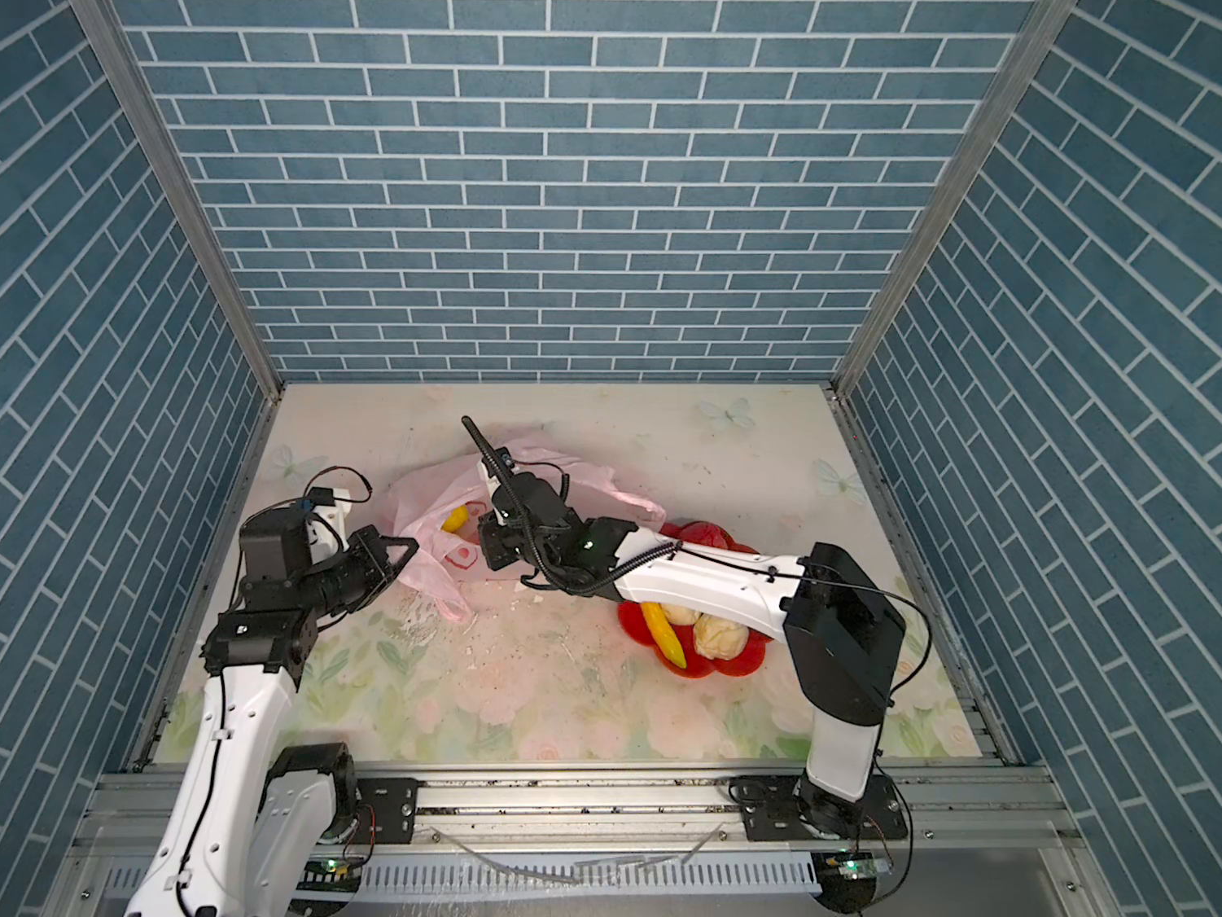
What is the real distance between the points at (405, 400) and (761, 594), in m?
0.868
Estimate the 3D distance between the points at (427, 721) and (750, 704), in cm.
45.1
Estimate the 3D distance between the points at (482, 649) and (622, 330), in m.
0.642
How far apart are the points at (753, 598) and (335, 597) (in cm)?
42.6
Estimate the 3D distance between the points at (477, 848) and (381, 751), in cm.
17.3
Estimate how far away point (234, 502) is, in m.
1.110
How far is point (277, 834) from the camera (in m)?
0.550
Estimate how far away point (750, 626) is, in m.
0.523
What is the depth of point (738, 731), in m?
0.819
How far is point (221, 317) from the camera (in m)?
1.093
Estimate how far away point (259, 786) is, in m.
0.480
